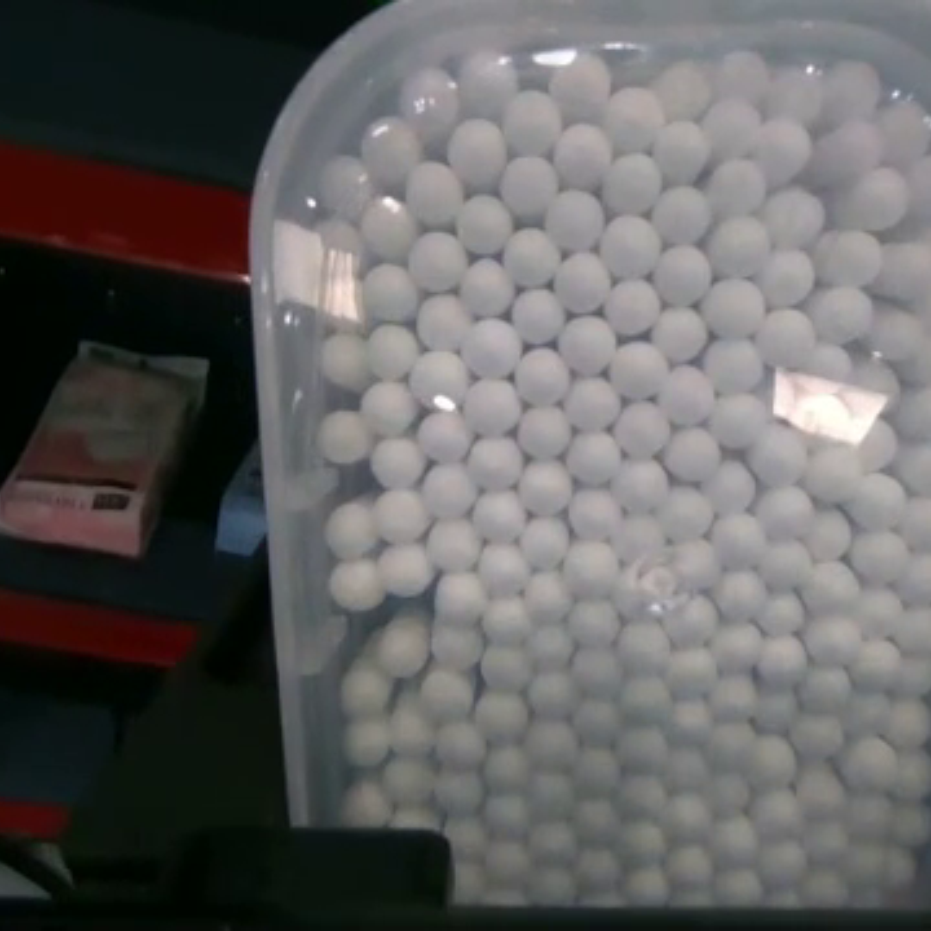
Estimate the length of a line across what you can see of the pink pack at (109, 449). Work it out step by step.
Real size: about 12.3 cm
Opposite edges: (39, 422), (172, 474)
Size in pixels = sqrt((172 - 39)^2 + (474 - 422)^2) = 143 px
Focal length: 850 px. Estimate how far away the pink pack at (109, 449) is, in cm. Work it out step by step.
Distance = focal length * real size / size in pixels = 850 * 12.3 / 143 = 73.1 cm
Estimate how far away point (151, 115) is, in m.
0.366
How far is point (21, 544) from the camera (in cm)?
67.7
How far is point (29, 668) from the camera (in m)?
0.961
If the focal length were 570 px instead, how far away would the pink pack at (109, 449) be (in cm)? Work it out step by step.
Distance = focal length * real size / size in pixels = 570 * 12.3 / 143 = 49.0 cm
